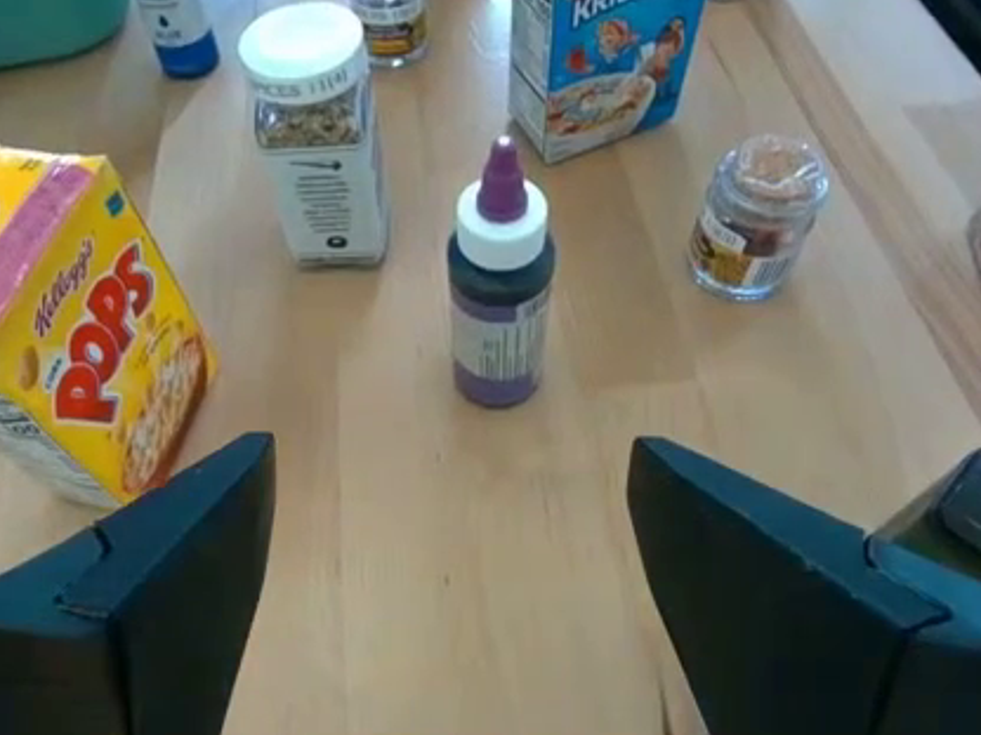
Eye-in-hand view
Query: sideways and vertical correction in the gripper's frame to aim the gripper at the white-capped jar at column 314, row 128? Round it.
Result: Left 3 centimeters, up 3 centimeters.
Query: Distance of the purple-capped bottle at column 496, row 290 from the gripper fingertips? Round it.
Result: Approximately 14 centimeters.
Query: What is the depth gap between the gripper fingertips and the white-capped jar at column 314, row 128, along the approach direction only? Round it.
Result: Approximately 20 centimeters.
